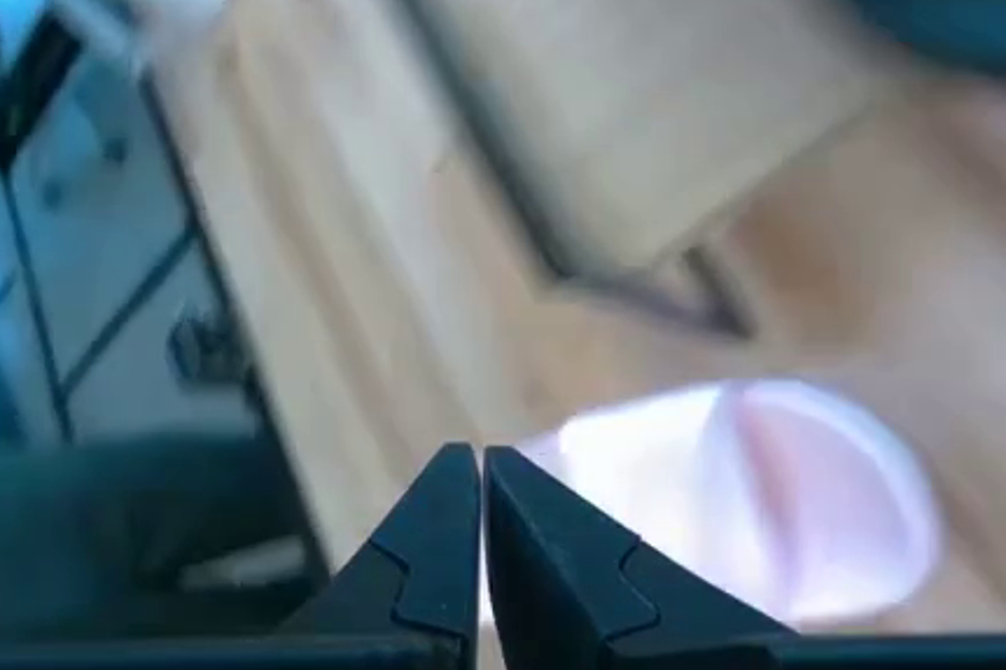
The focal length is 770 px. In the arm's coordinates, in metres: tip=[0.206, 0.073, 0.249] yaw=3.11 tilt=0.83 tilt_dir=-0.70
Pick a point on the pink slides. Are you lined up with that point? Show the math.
Pink slides: at (778, 503)
Going straight down, the gripper lands at: (856, 455)
Error right in the picture ≈ -0.025 m
Error up in the picture ≈ -0.019 m
Picture right, in the arm's axes = (cos(yaw), sin(yaw)) = (cos(3.11), sin(3.11)) = (-1.000, 0.032)
Picture up, in the arm's axes = (-sin(yaw), cos(yaw)) = (-0.032, -1.000)
Move = error right × picture right + error up × picture up = -0.025 × (-1.000, 0.032) + (-0.019) × (-0.032, -1.000) = (0.026, 0.018) m
New position = tip + move = (0.206, 0.073) + (0.026, 0.018) = (0.232, 0.091) m
Length of the move = √(0.026² + 0.018²) = 0.032 m
Lined up (within 0.02 m)? 0.032 ≥ 0.02, so no
